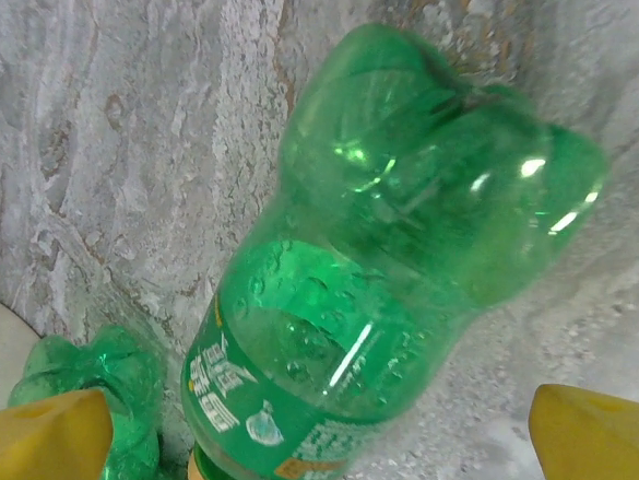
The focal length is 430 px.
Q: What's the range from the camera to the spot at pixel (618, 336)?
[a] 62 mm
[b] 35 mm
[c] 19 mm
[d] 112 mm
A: d
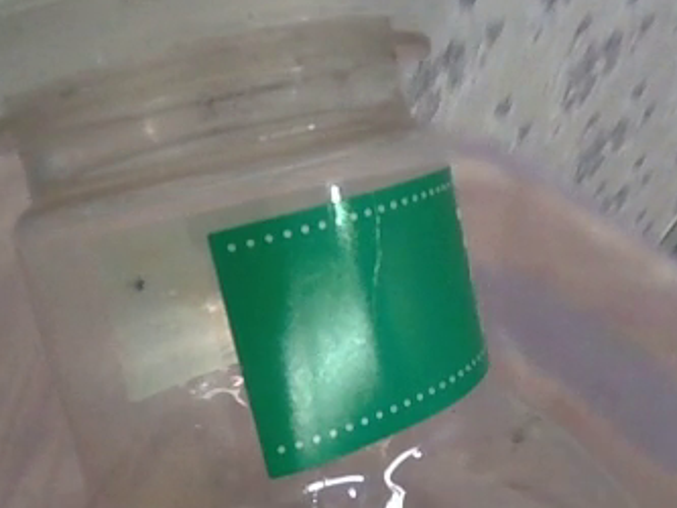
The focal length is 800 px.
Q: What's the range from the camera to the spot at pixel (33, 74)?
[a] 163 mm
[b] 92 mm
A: b
